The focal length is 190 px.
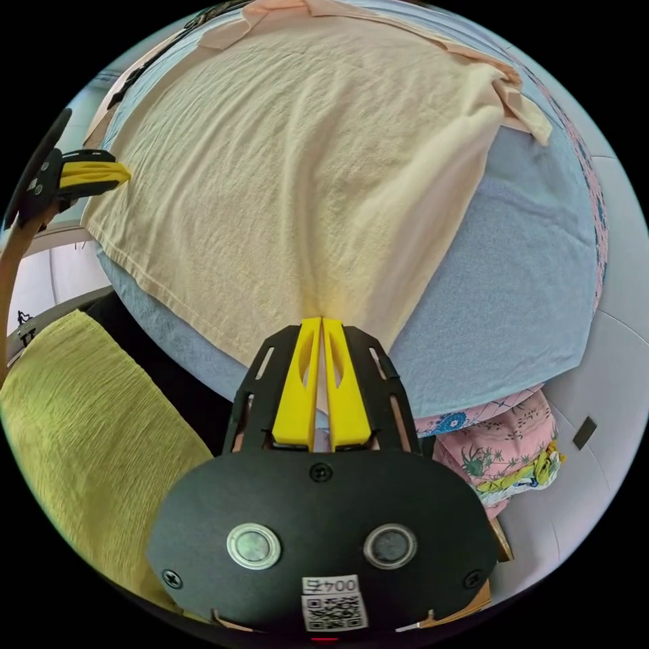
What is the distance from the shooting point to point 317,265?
0.178 m

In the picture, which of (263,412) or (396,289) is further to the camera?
(396,289)

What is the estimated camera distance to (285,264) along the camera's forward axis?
0.180 metres

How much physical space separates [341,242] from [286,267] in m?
0.060

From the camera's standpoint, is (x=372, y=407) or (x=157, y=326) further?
(x=157, y=326)

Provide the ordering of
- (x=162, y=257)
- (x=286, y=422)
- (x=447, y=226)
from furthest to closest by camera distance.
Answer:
(x=162, y=257), (x=447, y=226), (x=286, y=422)

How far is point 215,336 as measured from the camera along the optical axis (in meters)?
0.219

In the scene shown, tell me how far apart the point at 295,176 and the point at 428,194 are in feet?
0.428

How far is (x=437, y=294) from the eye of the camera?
0.614ft

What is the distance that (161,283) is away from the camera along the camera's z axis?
0.199 metres

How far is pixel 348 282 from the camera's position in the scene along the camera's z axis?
0.182 metres

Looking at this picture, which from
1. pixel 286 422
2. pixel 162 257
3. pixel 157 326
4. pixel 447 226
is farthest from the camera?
pixel 157 326

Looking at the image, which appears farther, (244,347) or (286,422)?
(244,347)

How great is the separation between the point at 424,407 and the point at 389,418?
0.231 metres

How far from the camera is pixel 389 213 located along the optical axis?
0.492ft

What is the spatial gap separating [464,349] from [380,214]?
0.196 metres

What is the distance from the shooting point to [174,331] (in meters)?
0.226

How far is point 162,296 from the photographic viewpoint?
20.5 centimetres

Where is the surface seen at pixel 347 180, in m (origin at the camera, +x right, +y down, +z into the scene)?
(0.021, -0.144, 0.147)

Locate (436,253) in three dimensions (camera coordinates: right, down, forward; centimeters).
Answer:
(11.3, -8.0, 16.6)

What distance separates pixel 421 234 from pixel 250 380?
0.191 metres

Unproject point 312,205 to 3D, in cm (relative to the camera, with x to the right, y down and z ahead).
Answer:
(-1.3, -12.0, 15.8)

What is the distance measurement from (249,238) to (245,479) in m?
0.199
